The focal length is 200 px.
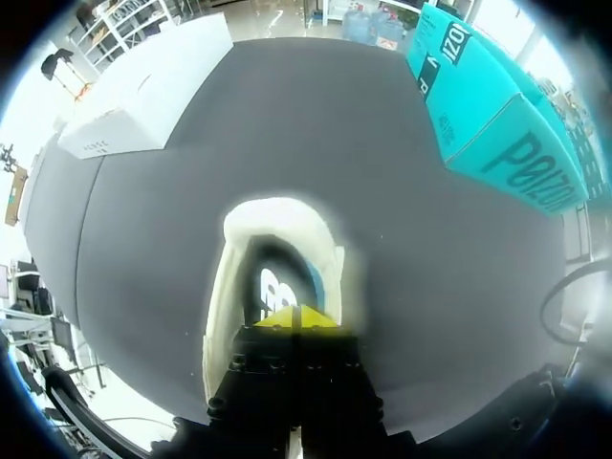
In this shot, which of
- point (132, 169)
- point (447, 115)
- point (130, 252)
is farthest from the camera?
point (132, 169)

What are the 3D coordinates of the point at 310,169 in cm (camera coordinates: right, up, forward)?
(1.1, 6.6, 20.7)

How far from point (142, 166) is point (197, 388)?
31.4cm

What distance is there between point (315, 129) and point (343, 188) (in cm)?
8.3

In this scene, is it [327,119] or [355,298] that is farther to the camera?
[327,119]

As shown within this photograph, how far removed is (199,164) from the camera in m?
0.216

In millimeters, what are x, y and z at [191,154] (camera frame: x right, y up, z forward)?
(-139, 100, 220)

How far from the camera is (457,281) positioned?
6.95 inches

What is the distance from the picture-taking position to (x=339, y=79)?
235mm

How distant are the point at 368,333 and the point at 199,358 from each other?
0.607 ft

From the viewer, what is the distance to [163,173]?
0.217 m

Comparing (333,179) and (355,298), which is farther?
(333,179)

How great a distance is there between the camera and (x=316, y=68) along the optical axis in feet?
0.797

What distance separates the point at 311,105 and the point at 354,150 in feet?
0.285

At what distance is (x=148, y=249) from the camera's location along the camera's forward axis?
0.653 feet

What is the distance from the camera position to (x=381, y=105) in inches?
8.78

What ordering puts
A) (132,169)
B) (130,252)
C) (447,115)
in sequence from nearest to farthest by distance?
(447,115) < (130,252) < (132,169)

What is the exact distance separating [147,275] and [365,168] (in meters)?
0.287

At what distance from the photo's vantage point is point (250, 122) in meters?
0.224

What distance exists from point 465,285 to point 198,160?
36.0 centimetres

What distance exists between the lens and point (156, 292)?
0.189m

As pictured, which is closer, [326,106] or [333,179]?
[333,179]

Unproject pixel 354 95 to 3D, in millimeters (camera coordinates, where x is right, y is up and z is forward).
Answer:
(76, 191, 228)
